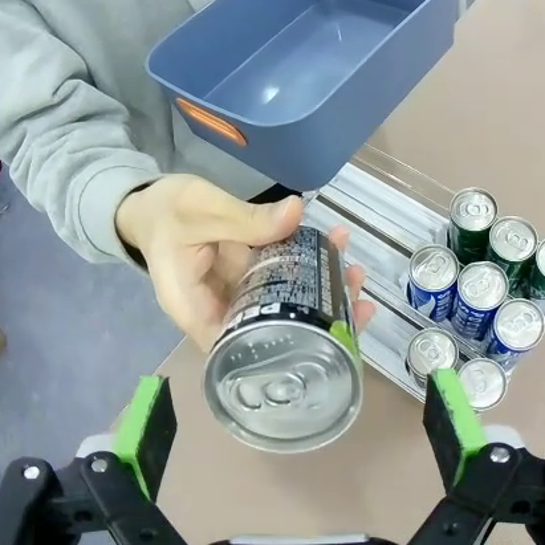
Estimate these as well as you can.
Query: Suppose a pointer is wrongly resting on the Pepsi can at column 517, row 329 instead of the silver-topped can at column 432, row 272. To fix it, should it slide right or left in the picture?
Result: Left.
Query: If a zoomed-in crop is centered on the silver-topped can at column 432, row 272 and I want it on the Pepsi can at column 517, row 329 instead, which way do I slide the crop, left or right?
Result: Right.
